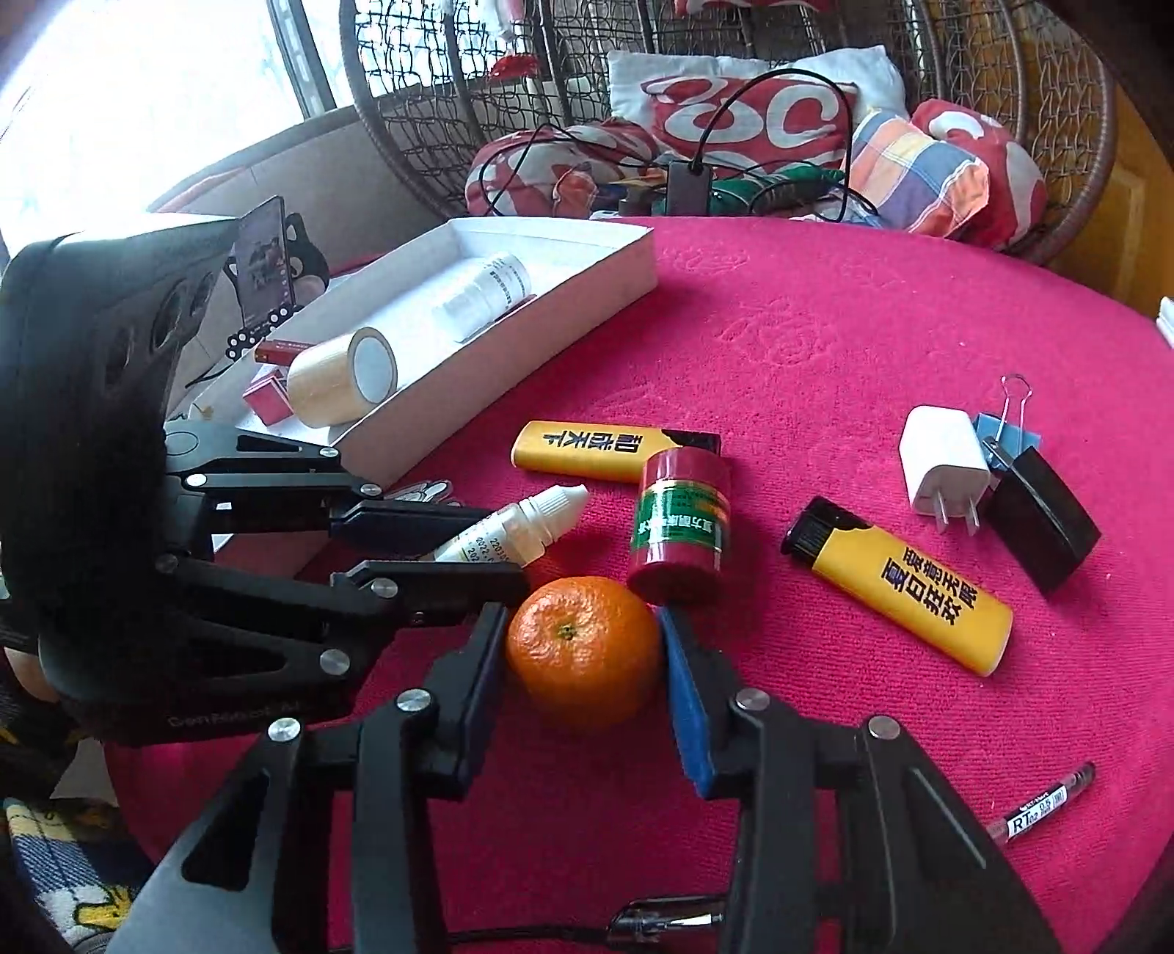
Q: how wide would u say the round fruit is
Use inches.
A: 1.4 in.
